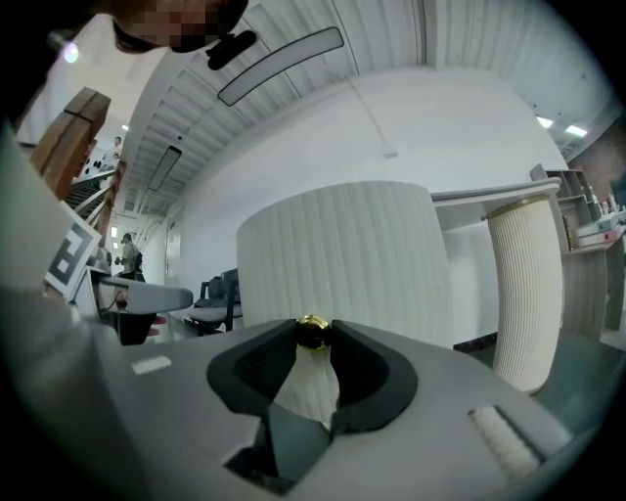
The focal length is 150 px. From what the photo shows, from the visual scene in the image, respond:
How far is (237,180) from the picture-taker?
1.38m

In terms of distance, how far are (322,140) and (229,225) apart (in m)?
1.15

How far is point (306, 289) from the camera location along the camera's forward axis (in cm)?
11.7

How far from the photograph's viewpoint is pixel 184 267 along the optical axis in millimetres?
1736

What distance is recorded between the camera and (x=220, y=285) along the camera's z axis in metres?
1.02

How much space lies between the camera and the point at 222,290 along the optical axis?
1019 millimetres

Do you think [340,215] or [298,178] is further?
[298,178]

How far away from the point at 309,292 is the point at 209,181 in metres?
2.32

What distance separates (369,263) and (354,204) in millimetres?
50

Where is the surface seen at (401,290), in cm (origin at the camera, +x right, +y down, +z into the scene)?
(6.9, 3.3, 10.6)

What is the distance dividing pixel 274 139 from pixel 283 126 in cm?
16.8

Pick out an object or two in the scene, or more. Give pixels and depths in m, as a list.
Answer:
- knob (313, 334): 0.102 m

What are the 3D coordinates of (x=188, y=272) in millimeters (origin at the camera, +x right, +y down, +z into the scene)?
(-1749, 321, 1660)

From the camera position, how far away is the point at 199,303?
2.751 ft

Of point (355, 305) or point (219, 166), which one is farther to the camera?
point (219, 166)

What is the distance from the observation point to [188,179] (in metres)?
2.09

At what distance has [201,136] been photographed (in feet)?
4.61

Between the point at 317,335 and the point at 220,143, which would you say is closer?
the point at 317,335
